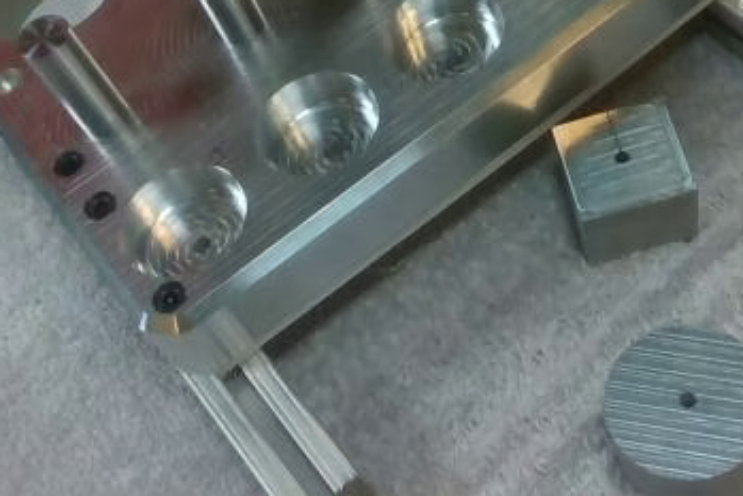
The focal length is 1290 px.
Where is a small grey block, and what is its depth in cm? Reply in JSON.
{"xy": [626, 175], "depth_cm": 42.3}
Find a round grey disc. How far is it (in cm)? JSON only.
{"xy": [688, 392], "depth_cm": 38.1}
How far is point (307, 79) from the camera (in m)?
0.431
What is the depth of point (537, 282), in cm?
44.1
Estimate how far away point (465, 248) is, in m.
0.454
